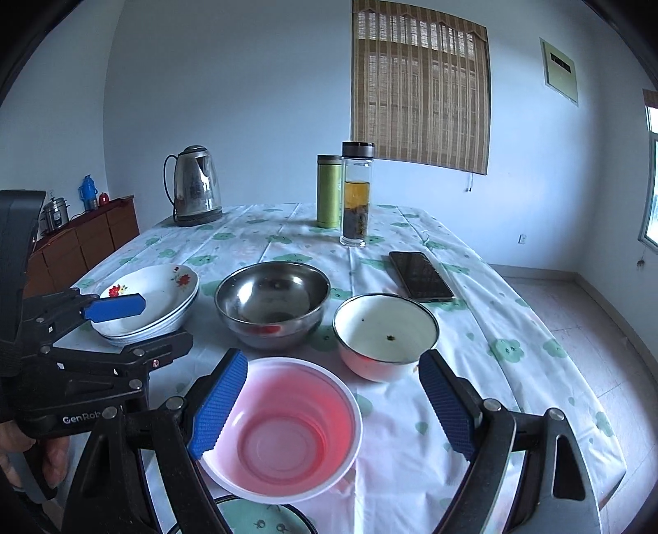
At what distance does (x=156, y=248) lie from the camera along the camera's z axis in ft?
1.74

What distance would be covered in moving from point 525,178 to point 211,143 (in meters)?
2.75

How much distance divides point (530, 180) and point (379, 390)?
8.263 feet

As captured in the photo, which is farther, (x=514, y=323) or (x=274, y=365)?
(x=514, y=323)

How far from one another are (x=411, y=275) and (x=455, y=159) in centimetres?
182.2

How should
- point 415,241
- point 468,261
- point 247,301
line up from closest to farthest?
point 247,301
point 468,261
point 415,241

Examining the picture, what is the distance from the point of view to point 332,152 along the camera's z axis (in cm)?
171.1

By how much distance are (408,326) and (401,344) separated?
0.02 metres

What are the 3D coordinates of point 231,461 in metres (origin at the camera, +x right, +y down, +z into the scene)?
(-0.076, 0.137, 0.146)

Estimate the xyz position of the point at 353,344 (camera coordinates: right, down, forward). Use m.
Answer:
(0.025, 0.070, 0.277)

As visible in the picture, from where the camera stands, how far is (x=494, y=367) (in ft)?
0.78

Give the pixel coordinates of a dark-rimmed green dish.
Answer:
(263, 520)

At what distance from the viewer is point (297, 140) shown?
5.456 feet

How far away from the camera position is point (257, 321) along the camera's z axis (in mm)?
290

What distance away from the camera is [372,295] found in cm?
28.4

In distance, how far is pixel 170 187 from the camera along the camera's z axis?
6.011ft

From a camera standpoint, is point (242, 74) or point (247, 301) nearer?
point (247, 301)

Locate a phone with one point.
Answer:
[420,275]

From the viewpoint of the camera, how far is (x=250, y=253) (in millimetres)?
490
